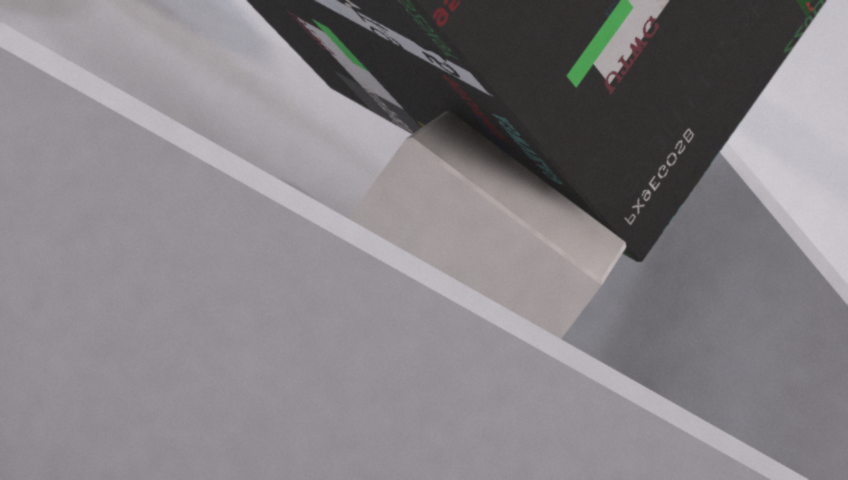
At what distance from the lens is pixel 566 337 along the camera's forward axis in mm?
801

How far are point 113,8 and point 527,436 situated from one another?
36.1 cm

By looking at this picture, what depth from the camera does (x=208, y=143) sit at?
1.502 ft

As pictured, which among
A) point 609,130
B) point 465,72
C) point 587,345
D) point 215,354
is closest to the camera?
point 215,354

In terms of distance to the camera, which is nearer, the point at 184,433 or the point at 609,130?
the point at 184,433

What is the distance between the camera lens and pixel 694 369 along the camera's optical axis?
2.436ft

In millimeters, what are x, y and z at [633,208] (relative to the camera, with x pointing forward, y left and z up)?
(702, -51, 8)

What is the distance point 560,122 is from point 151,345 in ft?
0.731

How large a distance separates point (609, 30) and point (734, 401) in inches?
4.42

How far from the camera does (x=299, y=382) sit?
469mm

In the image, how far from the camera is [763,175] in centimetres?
133.2

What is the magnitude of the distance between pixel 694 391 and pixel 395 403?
27.3 cm

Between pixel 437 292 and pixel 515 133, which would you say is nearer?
pixel 437 292

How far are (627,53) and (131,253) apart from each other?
244 millimetres

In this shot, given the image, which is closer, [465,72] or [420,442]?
[420,442]

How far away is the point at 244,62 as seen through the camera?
2.819 feet

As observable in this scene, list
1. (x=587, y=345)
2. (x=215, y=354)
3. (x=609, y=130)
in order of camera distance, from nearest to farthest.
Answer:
(x=215, y=354), (x=609, y=130), (x=587, y=345)

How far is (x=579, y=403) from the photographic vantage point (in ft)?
1.589

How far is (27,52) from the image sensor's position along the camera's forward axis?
437mm

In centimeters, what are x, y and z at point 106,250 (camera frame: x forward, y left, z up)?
(45.0, 5.0, -0.2)

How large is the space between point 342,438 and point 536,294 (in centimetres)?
17.3

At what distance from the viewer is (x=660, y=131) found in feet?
2.283

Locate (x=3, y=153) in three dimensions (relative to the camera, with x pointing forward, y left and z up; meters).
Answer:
(0.438, 0.064, 0.013)
